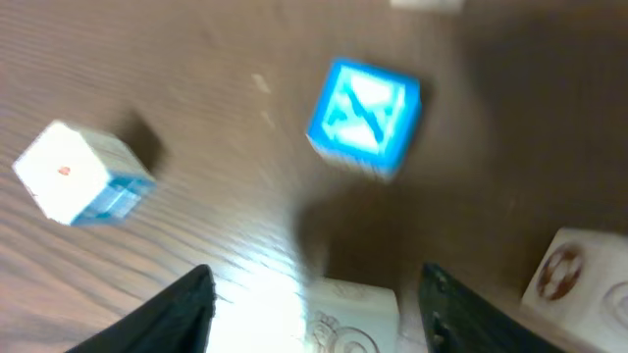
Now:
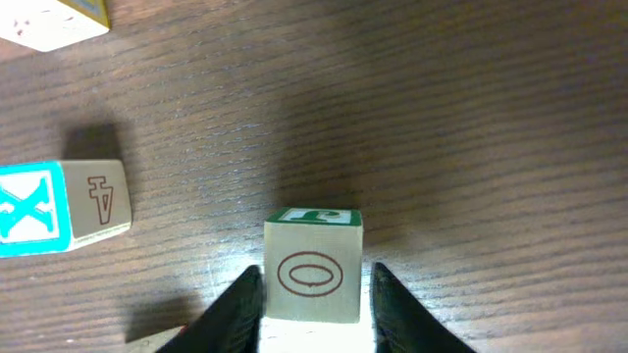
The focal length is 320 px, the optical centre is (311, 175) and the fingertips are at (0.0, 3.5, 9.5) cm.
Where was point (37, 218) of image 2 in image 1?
[372, 130]
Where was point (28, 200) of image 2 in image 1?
[371, 107]
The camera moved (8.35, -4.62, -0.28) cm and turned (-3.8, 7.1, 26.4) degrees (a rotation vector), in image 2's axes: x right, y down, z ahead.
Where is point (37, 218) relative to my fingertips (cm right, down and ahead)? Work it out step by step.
Same point in image 1: (372, 130)
Lens distortion: small
Corrected for the turn = (372, 130) rotated by (3.8, -7.1, -26.4) degrees = (302, 96)
Disparity in x = 302 − 37 = 265 px
Pixels from centre = 302 − 311 = -9 px
Depth = (focal length × move right − pixels from centre × move ahead) / disparity = (320 × 8.35 − (-9) × (-0.28)) / 265 = (2672 − 2.52) / 265 = 2669.48 / 265 = 10.1 cm
Right of the camera ≈ -8.8 cm
Down from the camera ≈ 1.4 cm
From the fingertips = (right, down, depth) − fingertips = (-8.8, 1.4, 10.1) − (0.0, 3.5, 9.5) = (-8.8, -2.1, 0.6) cm
Between the fingers? no
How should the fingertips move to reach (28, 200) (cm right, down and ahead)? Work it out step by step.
Same point in image 1: (371, 107)
Lens distortion: small
Corrected for the turn = (371, 107) rotated by (3.8, -7.1, -26.4) degrees = (291, 75)
Disparity in x = 291 − 28 = 263 px
Pixels from centre = 291 − 311 = -20 px
Depth = (focal length × move right − pixels from centre × move ahead) / disparity = (320 × 8.35 − (-20) × (-0.28)) / 263 = (2672 − 5.6) / 263 = 2666.4 / 263 = 10.1 cm
Right of the camera = (x − centre x) × depth / focal length = (28 − 311) × 10.1 / 320 = -8.9 cm
Down from the camera = (y − centre y) × depth / focal length = (200 − 175) × 10.1 / 320 = 0.8 cm
From the fingertips = (right, down, depth) − fingertips = (-8.9, 0.8, 10.1) − (0.0, 3.5, 9.5) = (-8.9, -2.7, 0.6) cm
Between the fingers? no
